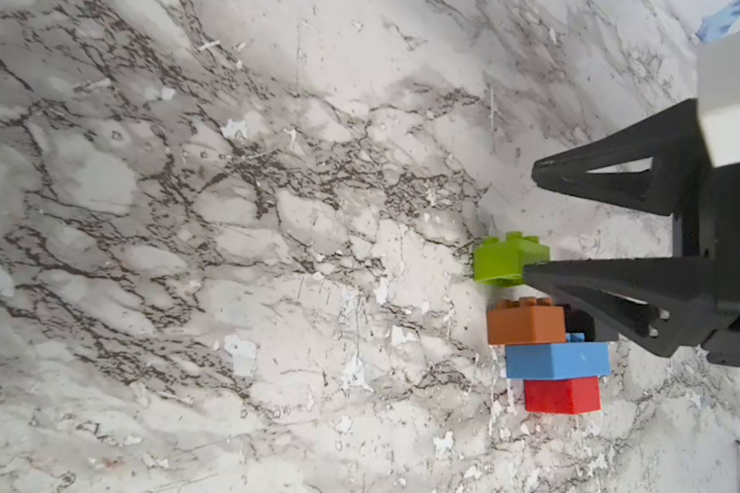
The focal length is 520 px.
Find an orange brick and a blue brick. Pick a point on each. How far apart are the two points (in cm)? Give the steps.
Orange brick: at (521, 323), depth ~ 29.0 cm
Blue brick: at (555, 360), depth ~ 29.1 cm
Gap in the image plane ~ 2.7 cm
Depth gap = 29.1 - 29.0 = 0.1 cm
Total distance = sqrt(gap in the image plane**2 + depth gap**2) = sqrt(2.7**2 + 0.1**2) = 2.7 cm
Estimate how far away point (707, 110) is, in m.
0.150
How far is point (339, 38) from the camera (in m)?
0.268
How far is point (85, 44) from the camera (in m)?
0.193
